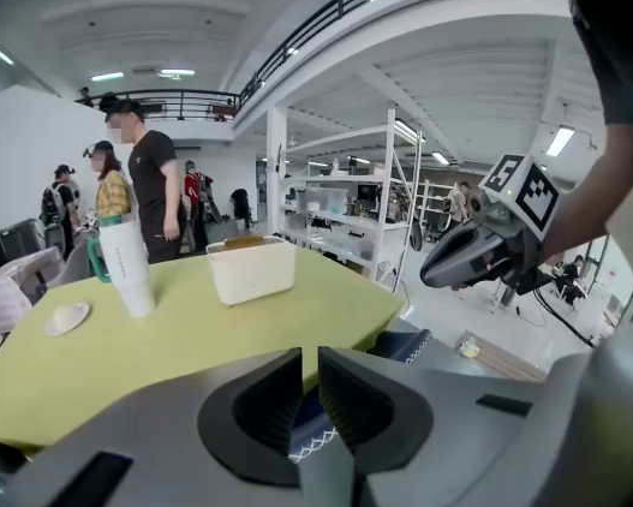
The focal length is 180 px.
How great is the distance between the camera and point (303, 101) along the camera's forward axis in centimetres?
277.3

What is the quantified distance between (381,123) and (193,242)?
4.525m

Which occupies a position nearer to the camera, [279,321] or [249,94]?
[279,321]

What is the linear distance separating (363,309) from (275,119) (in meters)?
3.207

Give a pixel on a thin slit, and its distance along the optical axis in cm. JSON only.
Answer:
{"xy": [244, 242], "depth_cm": 47.4}

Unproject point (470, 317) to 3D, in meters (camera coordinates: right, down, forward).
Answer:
(2.082, 0.847, 1.966)

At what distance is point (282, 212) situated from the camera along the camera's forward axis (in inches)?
122.41

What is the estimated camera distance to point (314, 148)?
7.418ft

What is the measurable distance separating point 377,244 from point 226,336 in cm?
149.2

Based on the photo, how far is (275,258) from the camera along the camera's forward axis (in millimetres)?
432

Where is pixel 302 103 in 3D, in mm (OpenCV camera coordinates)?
(-239, -2840, 2877)

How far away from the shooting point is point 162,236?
0.909m

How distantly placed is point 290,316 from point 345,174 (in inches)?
83.38

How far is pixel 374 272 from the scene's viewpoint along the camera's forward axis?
5.620ft

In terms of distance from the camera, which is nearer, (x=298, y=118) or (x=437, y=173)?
(x=298, y=118)

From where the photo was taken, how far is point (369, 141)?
68.35 inches

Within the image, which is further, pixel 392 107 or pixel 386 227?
pixel 392 107

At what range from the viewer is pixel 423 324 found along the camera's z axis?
74.05 inches

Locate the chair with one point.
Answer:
(400, 345)
